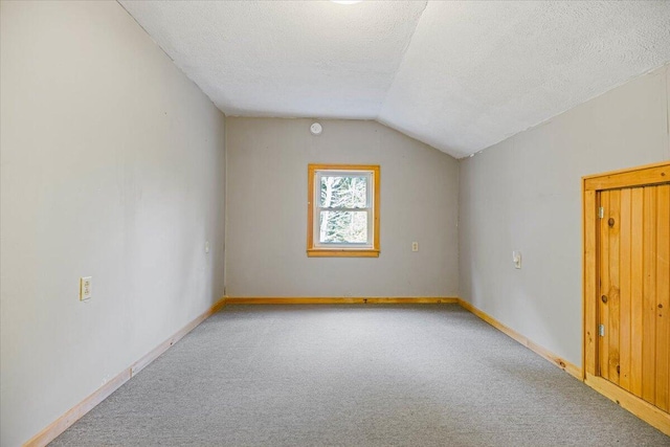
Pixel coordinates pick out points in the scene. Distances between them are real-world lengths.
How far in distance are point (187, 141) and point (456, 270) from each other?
146 inches

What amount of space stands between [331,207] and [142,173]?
2810mm

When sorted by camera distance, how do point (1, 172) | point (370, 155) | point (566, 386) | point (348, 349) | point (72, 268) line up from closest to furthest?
point (1, 172) < point (72, 268) < point (566, 386) < point (348, 349) < point (370, 155)

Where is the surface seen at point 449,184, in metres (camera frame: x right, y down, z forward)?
(1.57, -0.53, 5.25)

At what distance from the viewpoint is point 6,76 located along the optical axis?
1.59 meters

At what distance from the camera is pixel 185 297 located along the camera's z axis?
12.1 ft

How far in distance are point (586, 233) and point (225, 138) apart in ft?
13.9

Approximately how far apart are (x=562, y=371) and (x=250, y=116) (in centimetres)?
442

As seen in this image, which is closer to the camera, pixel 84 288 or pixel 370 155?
pixel 84 288

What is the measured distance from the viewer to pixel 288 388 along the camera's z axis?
2477mm

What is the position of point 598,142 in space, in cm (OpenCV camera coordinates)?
(172, -53, 251)

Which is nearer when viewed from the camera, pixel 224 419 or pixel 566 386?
pixel 224 419

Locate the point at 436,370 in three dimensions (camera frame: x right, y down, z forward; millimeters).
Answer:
(743, 1078, 2820)

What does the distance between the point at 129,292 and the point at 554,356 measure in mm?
3159

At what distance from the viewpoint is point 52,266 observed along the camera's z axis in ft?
6.16

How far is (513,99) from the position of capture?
10.0 feet

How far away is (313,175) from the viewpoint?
518 centimetres

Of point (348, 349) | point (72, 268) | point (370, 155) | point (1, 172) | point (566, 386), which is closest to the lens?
point (1, 172)

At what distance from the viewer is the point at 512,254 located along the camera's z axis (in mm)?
3701

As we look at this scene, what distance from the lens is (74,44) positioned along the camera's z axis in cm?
203

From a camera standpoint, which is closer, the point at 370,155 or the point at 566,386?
the point at 566,386

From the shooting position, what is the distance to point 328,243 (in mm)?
5277

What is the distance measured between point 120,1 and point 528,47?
2.58m
